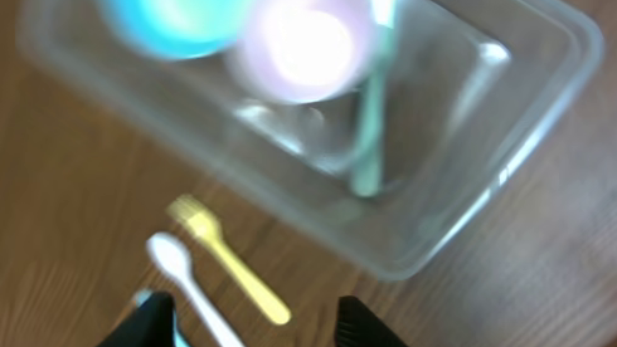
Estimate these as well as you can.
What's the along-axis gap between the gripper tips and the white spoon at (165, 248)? I'd say 262 mm.
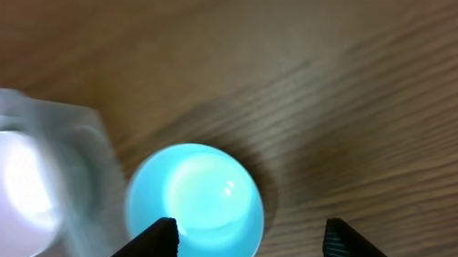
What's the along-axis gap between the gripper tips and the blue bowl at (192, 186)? I'd say 175 mm.
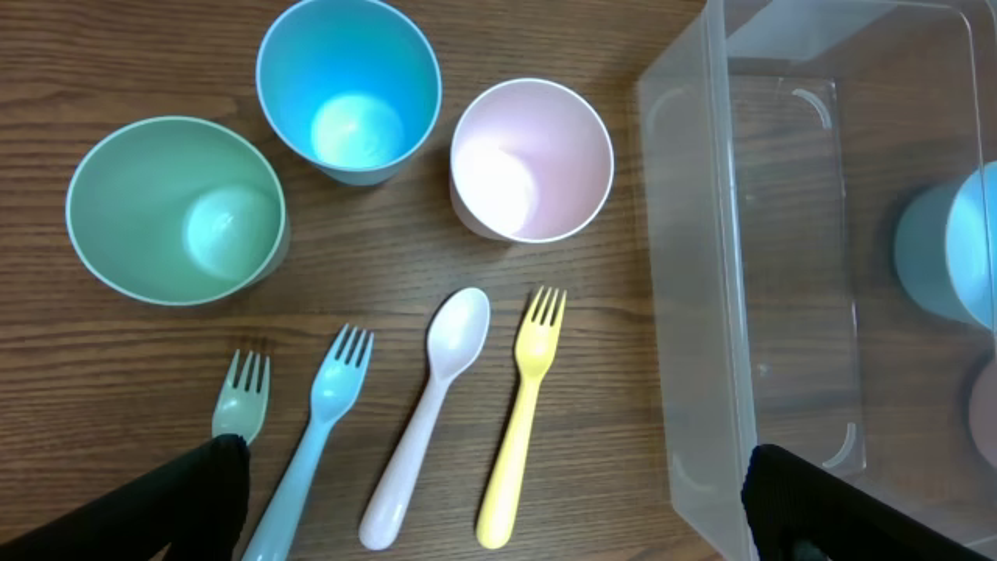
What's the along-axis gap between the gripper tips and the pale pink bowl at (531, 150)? I'd say 223 mm.
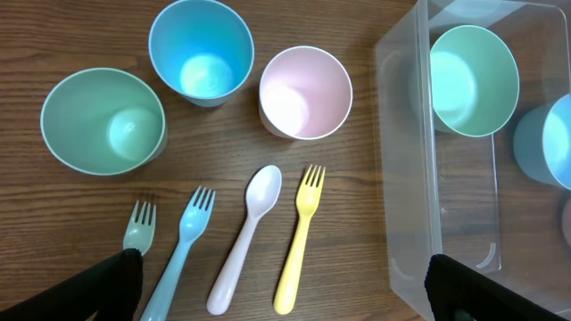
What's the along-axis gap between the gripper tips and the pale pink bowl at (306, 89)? I'd say 228 mm.
